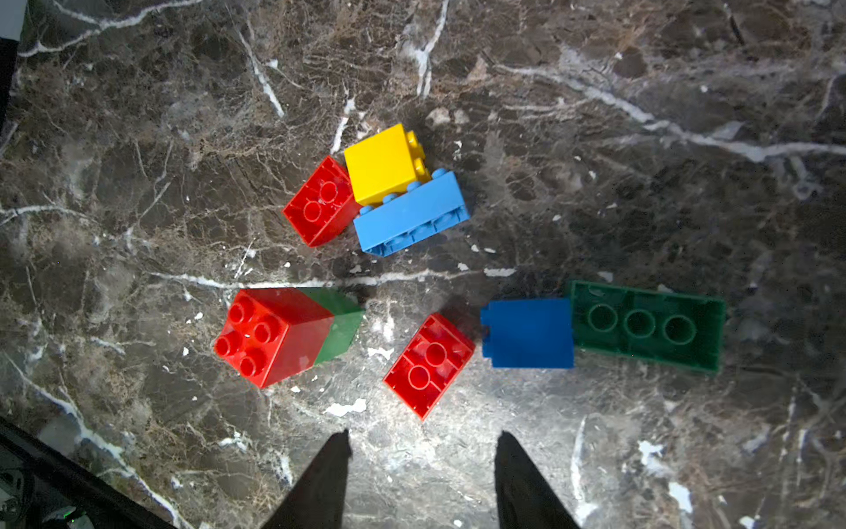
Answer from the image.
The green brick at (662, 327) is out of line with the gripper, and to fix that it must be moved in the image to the left.
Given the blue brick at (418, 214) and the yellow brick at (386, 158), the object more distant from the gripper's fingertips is the yellow brick.
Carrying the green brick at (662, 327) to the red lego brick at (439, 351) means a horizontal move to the left in the frame.
